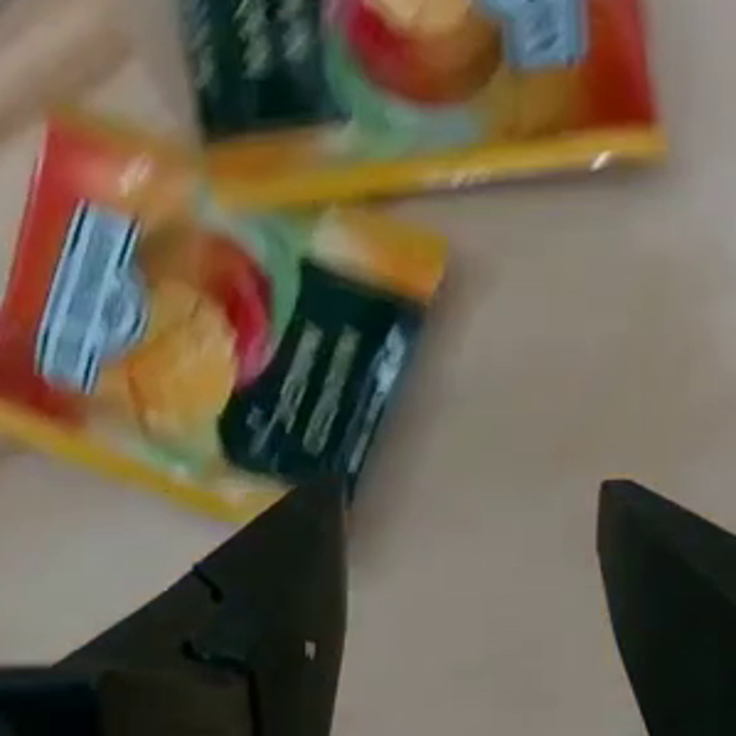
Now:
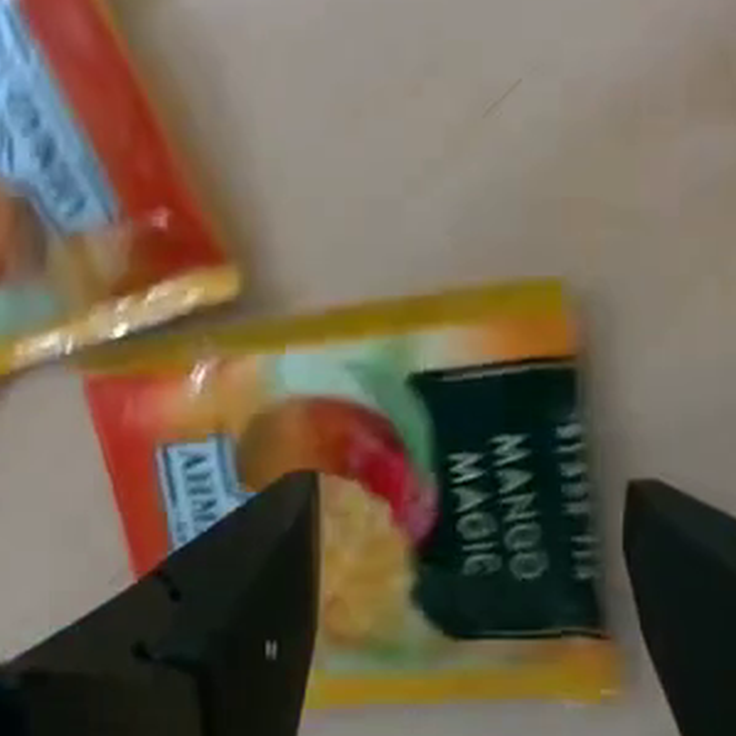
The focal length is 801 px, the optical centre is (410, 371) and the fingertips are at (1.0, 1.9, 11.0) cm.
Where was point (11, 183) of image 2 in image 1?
[490, 9]
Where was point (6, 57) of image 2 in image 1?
out of view
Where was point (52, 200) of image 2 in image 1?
[525, 33]
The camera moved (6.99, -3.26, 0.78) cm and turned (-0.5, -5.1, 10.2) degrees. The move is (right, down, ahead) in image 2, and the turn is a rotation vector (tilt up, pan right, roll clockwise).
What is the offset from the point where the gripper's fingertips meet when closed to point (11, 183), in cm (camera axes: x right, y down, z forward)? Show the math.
In image 1: (490, 9)
Lens distortion: small
Without the rotation = (490, 9) rotated by (0.5, 5.1, -10.2) degrees = (496, -18)
Shift in x = 496 - 11 = 485 px
Pixels from centre = 496 - 410 = 86 px
Depth = (focal length * move right - pixels from centre * move ahead) / shift = (801 * 6.99 - 86 * 0.78) / 485 = (5598.99 - 67.08) / 485 = 5531.91 / 485 = 11.4 cm
Right of the camera = (x - centre x) * depth / focal length = (11 - 410) * 11.4 / 801 = -5.7 cm
Down from the camera = (y - centre y) * depth / focal length = (183 - 371) * 11.4 / 801 = -2.7 cm
From the fingertips = (right, down, depth) - fingertips = (-5.7, -2.7, 11.4) - (1.0, 1.9, 11.0) = (-6.7, -4.6, 0.4) cm
Between the fingers? no
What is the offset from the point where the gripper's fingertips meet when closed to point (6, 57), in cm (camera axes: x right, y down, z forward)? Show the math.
In image 1: out of view, so can't triangulate
Depth ~ 11.0 cm
Right of the camera = (x - centre x) * depth / focal length = (6 - 410) * 11.0 / 801 = -5.5 cm
Down from the camera = (y - centre y) * depth / focal length = (57 - 371) * 11.0 / 801 = -4.3 cm
From the fingertips = (right, down, depth) - fingertips = (-5.5, -4.3, 11.0) - (1.0, 1.9, 11.0) = (-6.5, -6.2, 0.0) cm
Between the fingers? no
